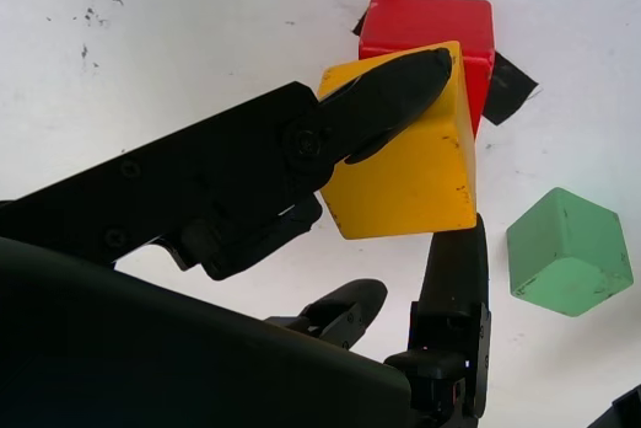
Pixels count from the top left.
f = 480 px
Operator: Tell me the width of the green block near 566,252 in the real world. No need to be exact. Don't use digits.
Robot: Six centimetres
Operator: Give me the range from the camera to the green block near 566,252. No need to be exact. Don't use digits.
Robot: Twenty-four centimetres
